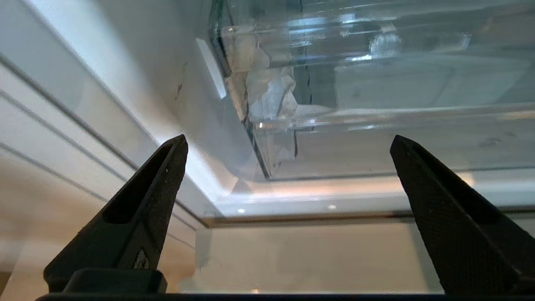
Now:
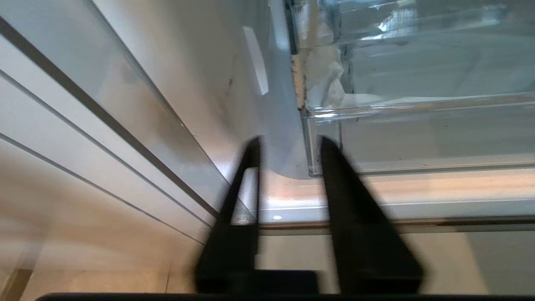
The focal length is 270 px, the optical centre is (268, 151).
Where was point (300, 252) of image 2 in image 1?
[263, 245]
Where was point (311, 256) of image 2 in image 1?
[272, 249]
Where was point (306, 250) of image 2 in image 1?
[268, 243]
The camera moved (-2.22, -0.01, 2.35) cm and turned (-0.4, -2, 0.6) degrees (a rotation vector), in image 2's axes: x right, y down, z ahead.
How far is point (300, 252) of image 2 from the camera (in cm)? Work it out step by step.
Match in image 1: (263, 245)
Lens distortion: small
With the camera's turn undone = (263, 245) rotated by (0.4, 2, -0.6) degrees = (273, 243)
Shift in x = 273 - 300 = -27 px
Pixels from centre = 273 - 268 = 5 px
Depth = (focal length * move right - pixels from centre * move ahead) / shift = (270 * (-2.22) - 5 * 2.35) / (-27) = (-599.4 - 11.75) / (-27) = -611.15 / (-27) = 22.6 cm
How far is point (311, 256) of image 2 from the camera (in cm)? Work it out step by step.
Match in image 1: (272, 249)
Lens distortion: small
With the camera's turn undone = (272, 249) rotated by (0.4, 2, -0.6) degrees = (282, 247)
Shift in x = 282 - 311 = -29 px
Pixels from centre = 282 - 268 = 14 px
Depth = (focal length * move right - pixels from centre * move ahead) / shift = (270 * (-2.22) - 14 * 2.35) / (-29) = (-599.4 - 32.9) / (-29) = -632.3 / (-29) = 21.8 cm
